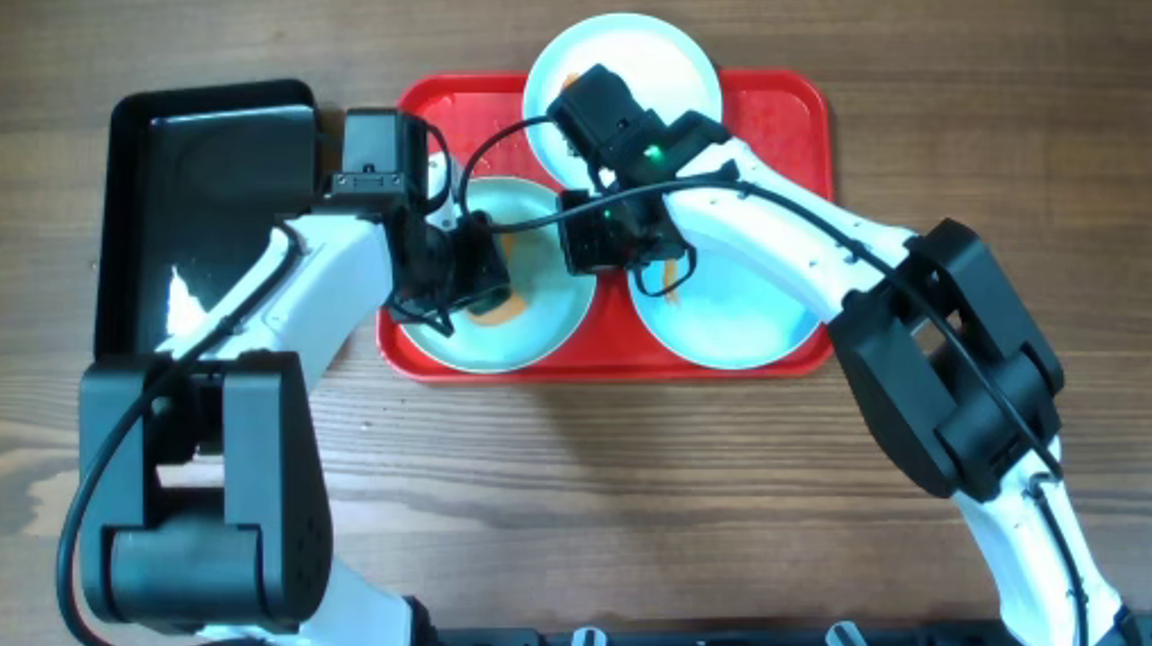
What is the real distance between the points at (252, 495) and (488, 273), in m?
0.384
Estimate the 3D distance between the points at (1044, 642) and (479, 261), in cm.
49.1
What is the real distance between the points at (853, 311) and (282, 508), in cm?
28.1
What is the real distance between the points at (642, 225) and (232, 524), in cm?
32.4
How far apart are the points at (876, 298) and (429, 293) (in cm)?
39.2
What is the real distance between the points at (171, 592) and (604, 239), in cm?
43.9
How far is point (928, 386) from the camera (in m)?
0.521
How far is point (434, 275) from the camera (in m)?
0.769
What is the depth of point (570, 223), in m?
0.829
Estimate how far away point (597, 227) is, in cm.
82.1
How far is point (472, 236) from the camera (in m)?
0.823
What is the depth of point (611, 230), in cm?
80.3
